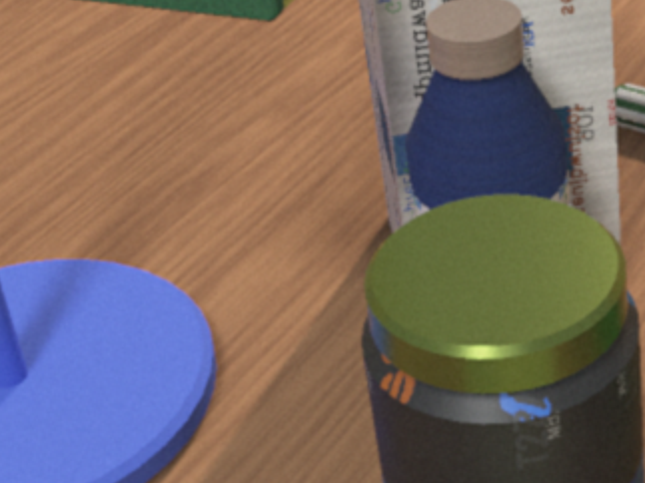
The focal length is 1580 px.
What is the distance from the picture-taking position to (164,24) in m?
0.825

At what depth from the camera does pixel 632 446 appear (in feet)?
1.341

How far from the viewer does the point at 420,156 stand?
50.2 cm

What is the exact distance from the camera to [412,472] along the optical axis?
406 mm

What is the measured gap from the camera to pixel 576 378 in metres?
0.384

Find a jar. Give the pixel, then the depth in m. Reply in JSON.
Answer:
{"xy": [512, 450], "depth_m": 0.386}

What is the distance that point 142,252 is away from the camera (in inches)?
26.09

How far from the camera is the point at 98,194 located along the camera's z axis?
0.703 metres

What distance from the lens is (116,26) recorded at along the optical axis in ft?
2.722
